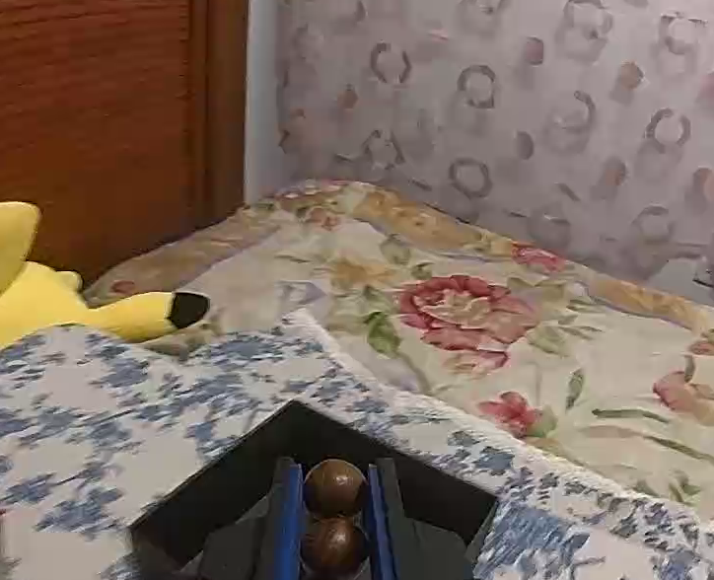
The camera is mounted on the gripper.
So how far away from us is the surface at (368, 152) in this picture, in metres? Its depth is about 2.227 metres.
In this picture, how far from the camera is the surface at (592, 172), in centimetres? Roughly 189.6 centimetres from the viewpoint.
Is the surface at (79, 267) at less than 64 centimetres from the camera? Nope
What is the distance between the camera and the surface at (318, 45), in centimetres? Its depth is about 212.8 centimetres.
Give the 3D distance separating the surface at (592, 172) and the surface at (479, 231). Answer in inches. Somewhere around 28.4 inches.
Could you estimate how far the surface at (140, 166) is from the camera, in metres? 1.177 metres.
